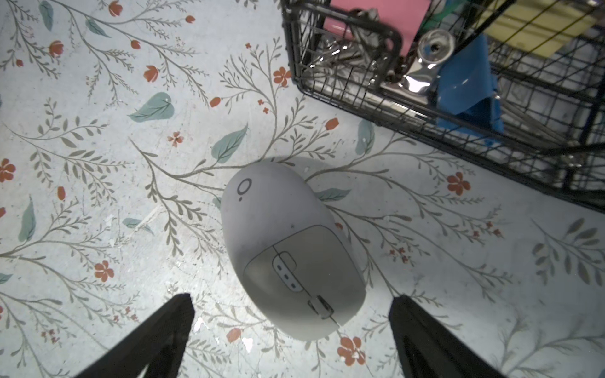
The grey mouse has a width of 2.3 inches.
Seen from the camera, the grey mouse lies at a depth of 4.2 inches.
